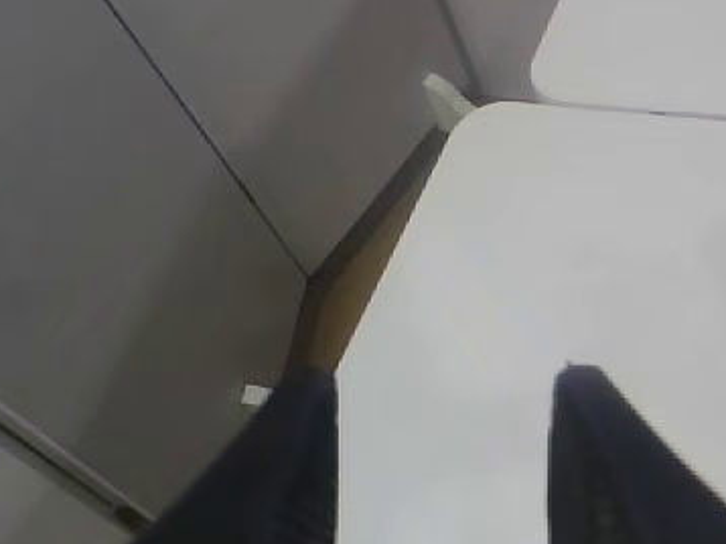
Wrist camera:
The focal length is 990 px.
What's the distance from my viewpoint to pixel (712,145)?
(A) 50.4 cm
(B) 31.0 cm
(A) 50.4 cm
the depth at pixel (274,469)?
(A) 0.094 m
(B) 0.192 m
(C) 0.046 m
(A) 0.094 m
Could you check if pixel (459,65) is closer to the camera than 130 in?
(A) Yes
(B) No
(A) Yes
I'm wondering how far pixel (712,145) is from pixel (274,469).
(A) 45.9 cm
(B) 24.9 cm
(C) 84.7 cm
(A) 45.9 cm
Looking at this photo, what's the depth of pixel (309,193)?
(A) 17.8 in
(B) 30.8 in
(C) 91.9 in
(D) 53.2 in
(D) 53.2 in
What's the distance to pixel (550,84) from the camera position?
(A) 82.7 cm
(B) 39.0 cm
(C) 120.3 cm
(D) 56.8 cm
(D) 56.8 cm
